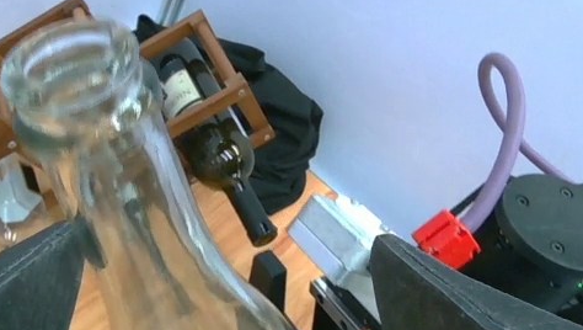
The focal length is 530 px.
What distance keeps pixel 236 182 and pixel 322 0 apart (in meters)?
0.43

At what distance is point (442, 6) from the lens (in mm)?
803

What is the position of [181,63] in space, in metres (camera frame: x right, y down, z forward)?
(-0.134, -0.123, 0.634)

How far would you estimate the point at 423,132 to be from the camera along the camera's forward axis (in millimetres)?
892

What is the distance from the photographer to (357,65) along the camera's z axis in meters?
0.90

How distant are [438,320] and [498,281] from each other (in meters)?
0.18

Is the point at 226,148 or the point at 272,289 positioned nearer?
the point at 272,289

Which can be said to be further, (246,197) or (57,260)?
(246,197)

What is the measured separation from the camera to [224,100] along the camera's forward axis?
1.845ft

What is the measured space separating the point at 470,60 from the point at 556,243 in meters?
0.61

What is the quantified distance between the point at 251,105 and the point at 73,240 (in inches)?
19.40

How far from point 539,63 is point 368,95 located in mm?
253

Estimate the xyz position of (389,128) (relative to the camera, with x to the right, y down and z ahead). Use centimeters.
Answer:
(16.0, -6.1, 91.7)

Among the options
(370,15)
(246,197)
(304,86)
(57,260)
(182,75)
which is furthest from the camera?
(304,86)

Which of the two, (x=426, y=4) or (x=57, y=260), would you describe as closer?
(x=57, y=260)

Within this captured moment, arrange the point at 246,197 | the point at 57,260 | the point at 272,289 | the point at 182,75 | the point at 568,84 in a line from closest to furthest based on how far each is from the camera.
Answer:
the point at 57,260 < the point at 272,289 < the point at 246,197 < the point at 182,75 < the point at 568,84

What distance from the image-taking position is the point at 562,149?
2.647ft

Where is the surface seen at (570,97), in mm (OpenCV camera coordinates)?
(378, -92, 774)

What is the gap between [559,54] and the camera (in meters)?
0.76

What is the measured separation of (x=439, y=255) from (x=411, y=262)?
0.353 feet

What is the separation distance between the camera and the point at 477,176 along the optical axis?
881mm

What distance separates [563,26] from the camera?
745mm

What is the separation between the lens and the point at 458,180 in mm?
898
